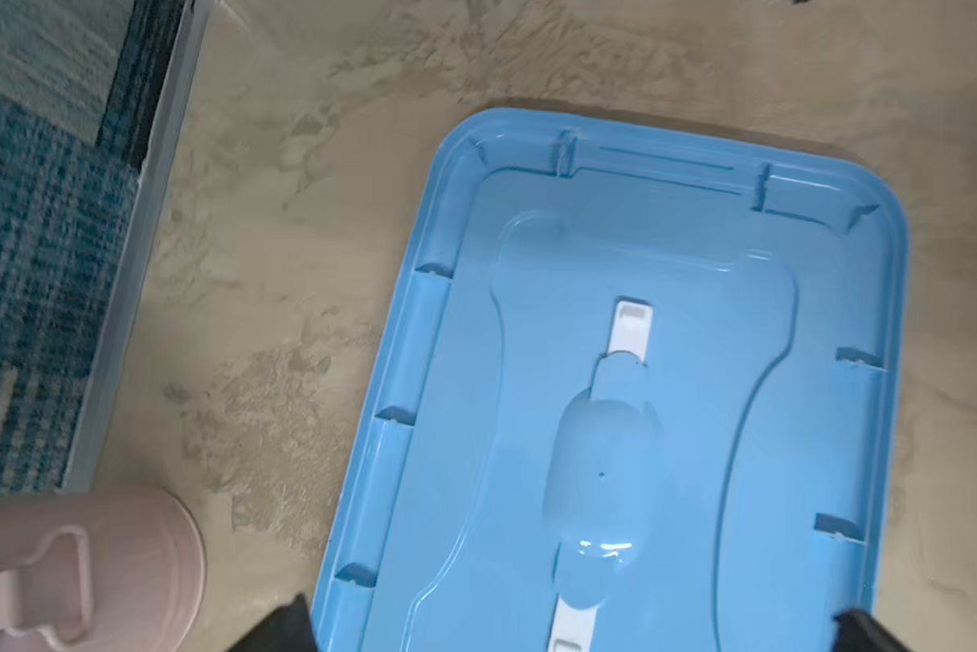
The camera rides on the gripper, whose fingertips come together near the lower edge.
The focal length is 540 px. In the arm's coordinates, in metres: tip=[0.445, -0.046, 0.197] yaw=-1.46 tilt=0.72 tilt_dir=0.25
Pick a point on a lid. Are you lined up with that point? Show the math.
Lid: at (601, 552)
Where the gripper would land, going straight down: (603, 541)
Offset right in the picture: about -0.002 m
Offset up in the picture: about -0.005 m
Picture right, in the arm's axes = (cos(yaw), sin(yaw)) = (cos(-1.46), sin(-1.46)) = (0.111, -0.994)
Picture up, in the arm's axes = (-sin(yaw), cos(yaw)) = (0.994, 0.111)
Move = offset right * picture right + offset up * picture up = -0.002 * (0.111, -0.994) + (-0.005) * (0.994, 0.111) = (-0.005, 0.001) m
Target = tip + move = (0.445, -0.046) + (-0.005, 0.001) = (0.440, -0.045) m
Distance to move = sqrt((-0.005)^2 + 0.001^2) = 0.005 m
Lined up (within 0.02 m)? 0.005 < 0.02, so yes
